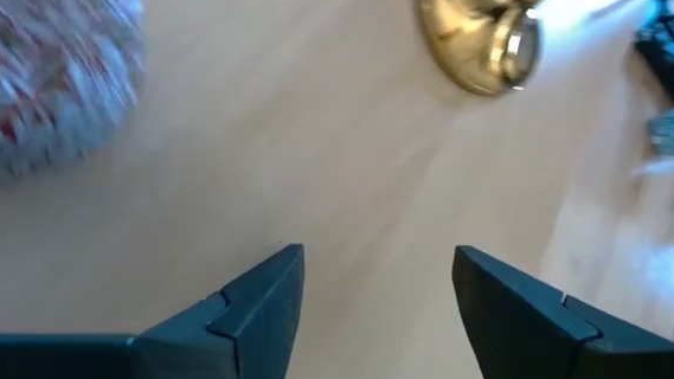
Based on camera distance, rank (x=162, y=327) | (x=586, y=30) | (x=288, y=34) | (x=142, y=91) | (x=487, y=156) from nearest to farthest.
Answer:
1. (x=162, y=327)
2. (x=142, y=91)
3. (x=288, y=34)
4. (x=487, y=156)
5. (x=586, y=30)

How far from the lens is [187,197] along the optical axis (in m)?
0.104

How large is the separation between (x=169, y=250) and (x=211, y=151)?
29mm

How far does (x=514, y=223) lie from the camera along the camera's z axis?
0.540 ft

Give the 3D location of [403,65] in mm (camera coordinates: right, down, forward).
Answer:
(25, -46, 142)

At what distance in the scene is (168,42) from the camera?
0.343 ft

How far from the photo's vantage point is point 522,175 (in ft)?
0.555

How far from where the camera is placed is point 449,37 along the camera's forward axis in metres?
0.149

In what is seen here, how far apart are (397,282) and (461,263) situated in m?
0.040

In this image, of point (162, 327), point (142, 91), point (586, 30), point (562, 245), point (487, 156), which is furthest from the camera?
point (562, 245)

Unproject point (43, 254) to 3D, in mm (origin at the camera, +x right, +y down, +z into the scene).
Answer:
(-68, 15, 89)

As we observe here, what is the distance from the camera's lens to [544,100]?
180 mm

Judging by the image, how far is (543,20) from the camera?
7.21 inches

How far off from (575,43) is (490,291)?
6.81 inches

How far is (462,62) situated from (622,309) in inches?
18.55

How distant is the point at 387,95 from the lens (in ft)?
0.454

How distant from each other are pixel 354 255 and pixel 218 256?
0.144ft

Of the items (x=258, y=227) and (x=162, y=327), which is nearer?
(x=162, y=327)

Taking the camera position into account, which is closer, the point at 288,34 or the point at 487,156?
the point at 288,34

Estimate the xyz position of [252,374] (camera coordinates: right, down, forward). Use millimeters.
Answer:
(-14, 32, 65)

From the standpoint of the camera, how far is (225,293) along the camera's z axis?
0.073 meters

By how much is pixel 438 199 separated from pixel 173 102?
97mm

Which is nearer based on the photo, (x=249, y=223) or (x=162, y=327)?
(x=162, y=327)
